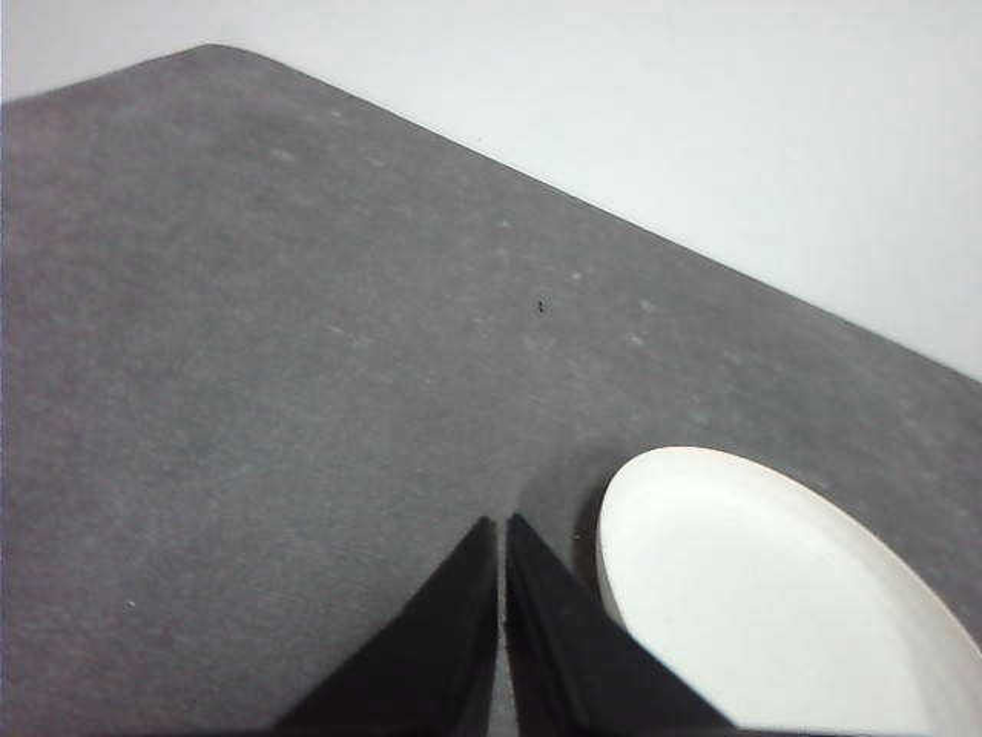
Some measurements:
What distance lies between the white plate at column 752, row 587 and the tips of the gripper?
0.253 metres
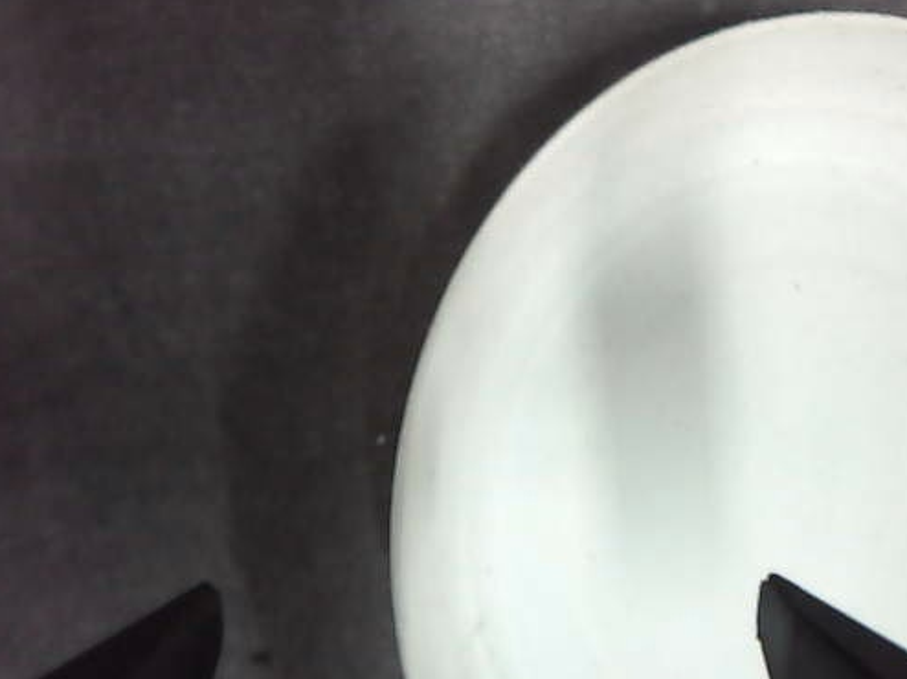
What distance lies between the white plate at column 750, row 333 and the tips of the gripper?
0.097 metres
